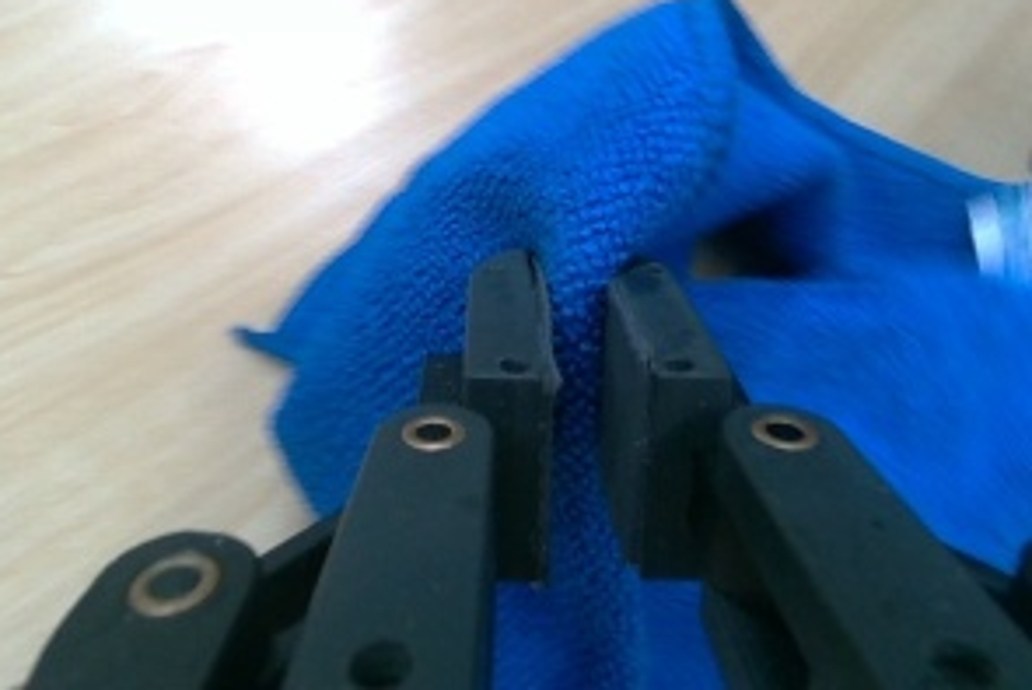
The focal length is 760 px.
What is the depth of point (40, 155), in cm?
23.1
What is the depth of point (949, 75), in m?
0.270
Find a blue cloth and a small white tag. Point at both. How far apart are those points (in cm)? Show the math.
Blue cloth: pixel (1002, 387), depth ≈ 17.0 cm
Small white tag: pixel (1012, 211), depth ≈ 18.0 cm
Gap across the image ≈ 4.1 cm
Depth gap = 18.0 - 17.0 = 1.0 cm
Total distance = √(gap across the image² + depth gap²) = √(4.1² + 1.0²) = 4.2 cm
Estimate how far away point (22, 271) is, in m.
0.202
